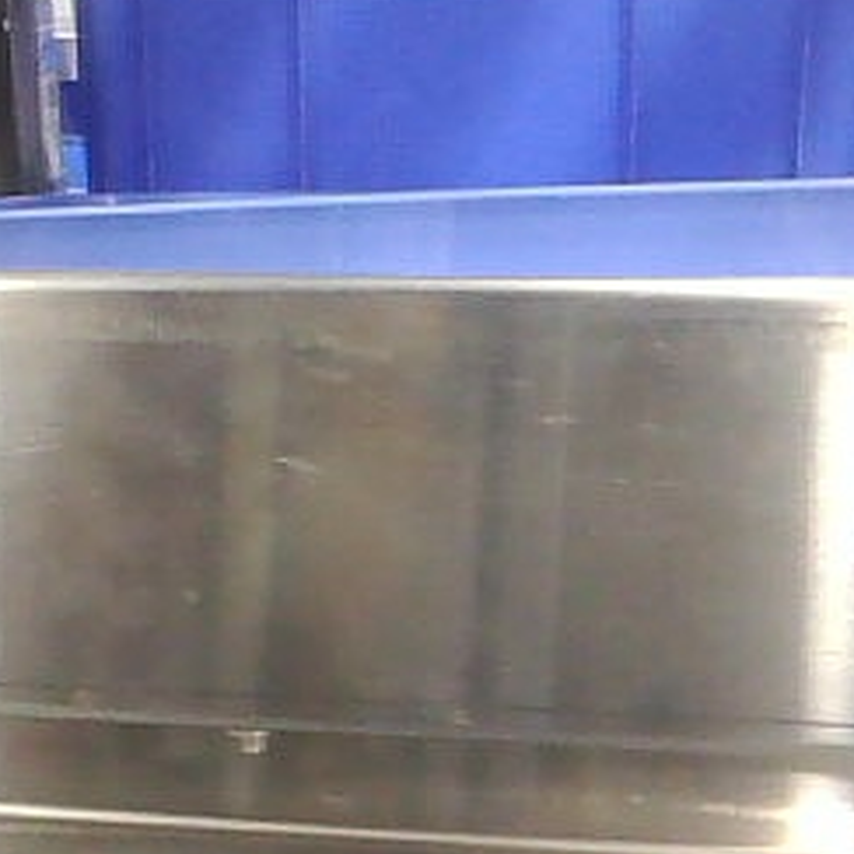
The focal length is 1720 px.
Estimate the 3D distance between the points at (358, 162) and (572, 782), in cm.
50.5
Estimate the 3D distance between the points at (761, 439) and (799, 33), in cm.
52.9
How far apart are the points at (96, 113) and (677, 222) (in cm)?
35.9
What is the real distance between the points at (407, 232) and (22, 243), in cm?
11.3
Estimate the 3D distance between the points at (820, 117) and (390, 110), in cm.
17.7
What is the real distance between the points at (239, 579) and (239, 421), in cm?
2.4
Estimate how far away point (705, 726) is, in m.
0.26
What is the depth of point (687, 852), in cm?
29.2
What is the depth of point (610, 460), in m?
0.25
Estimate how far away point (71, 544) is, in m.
0.26
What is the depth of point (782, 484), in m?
0.24
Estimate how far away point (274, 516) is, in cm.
25.8
